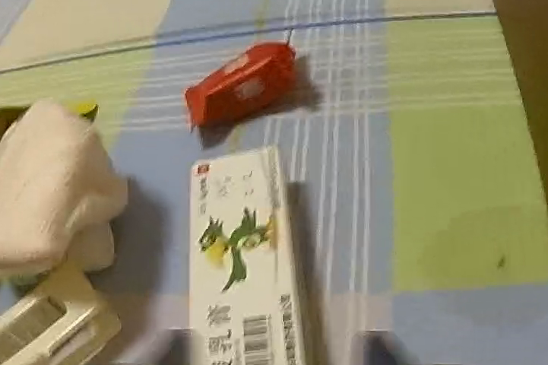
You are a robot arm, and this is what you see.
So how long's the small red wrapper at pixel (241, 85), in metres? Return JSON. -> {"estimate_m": 0.059}
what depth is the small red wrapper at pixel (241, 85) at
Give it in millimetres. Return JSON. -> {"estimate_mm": 267}
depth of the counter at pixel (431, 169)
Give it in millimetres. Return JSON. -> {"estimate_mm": 241}
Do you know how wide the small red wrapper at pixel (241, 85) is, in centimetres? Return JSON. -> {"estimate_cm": 2.9}
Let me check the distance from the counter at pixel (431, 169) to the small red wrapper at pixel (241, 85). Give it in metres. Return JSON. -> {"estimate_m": 0.097}
